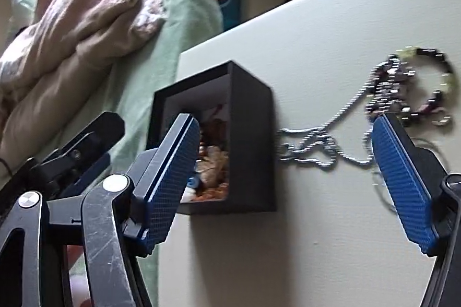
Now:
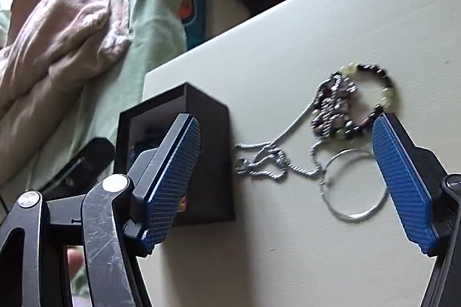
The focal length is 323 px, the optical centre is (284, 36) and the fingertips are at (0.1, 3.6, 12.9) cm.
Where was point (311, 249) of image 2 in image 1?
[359, 243]
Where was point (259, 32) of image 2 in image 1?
[302, 13]
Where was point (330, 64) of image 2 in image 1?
[384, 47]
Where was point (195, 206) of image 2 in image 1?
[232, 194]
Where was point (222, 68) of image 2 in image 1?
[264, 49]
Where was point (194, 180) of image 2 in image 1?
[232, 167]
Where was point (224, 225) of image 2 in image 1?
[262, 215]
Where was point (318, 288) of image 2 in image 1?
[363, 286]
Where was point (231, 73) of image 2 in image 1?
[274, 54]
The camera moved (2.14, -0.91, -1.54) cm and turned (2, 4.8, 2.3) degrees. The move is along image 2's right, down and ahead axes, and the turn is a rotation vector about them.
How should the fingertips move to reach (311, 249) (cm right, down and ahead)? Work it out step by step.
Same point in image 1: (359, 243)
Lens distortion: too large to triangulate
Depth: about 19.3 cm
Right of the camera: about 2.0 cm
Down from the camera: about 15.2 cm
From the fingertips = (right, down, depth) - fingertips = (2.0, 15.2, 19.3) - (0.1, 3.6, 12.9) = (1.9, 11.6, 6.4) cm
Between the fingers? no
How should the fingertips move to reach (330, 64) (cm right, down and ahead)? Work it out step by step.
Same point in image 1: (384, 47)
Lens distortion: too large to triangulate
Depth: about 27.1 cm
Right of the camera = (x - centre x) * depth / focal length = (330 - 284) * 27.1 / 323 = 3.9 cm
Down from the camera = (y - centre y) * depth / focal length = (64 - 36) * 27.1 / 323 = 2.3 cm
From the fingertips = (right, down, depth) - fingertips = (3.9, 2.3, 27.1) - (0.1, 3.6, 12.9) = (3.8, -1.3, 14.2) cm
Between the fingers? no
